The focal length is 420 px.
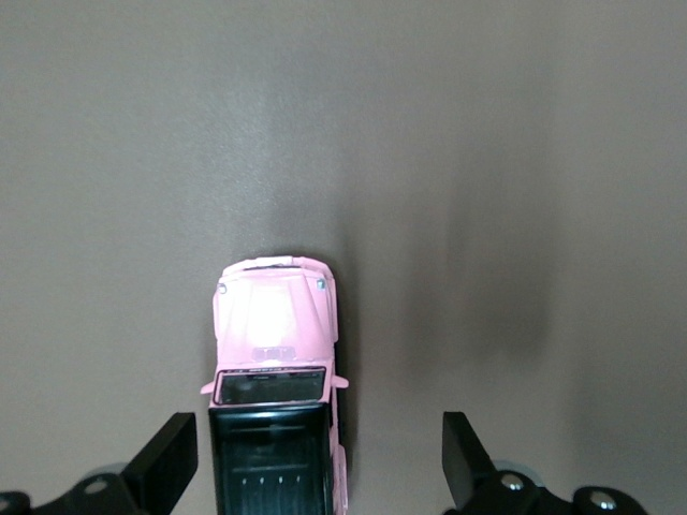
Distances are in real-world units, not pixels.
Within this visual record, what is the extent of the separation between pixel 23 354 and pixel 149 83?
0.462 feet

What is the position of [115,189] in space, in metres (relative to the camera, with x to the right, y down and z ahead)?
(-0.106, -0.034, 0.190)

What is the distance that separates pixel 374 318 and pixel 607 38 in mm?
165

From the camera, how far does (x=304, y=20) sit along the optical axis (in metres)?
0.185

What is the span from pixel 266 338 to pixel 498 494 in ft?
0.307

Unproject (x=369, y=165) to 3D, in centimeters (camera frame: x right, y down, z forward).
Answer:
(1.0, -4.4, 19.0)

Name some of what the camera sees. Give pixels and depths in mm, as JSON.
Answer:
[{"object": "pink jeep toy", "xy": [277, 354], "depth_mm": 159}]

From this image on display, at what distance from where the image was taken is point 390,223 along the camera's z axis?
19.2 cm

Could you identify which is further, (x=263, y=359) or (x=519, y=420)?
(x=519, y=420)

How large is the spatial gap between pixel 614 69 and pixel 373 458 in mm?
213

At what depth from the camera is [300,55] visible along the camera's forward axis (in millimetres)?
186

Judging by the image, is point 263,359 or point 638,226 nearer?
point 263,359

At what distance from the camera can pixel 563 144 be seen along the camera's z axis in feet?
0.621

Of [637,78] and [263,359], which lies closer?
[263,359]

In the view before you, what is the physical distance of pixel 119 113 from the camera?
0.615ft

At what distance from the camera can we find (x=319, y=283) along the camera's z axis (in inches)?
6.55

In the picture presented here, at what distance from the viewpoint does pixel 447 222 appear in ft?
0.630

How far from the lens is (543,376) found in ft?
0.649
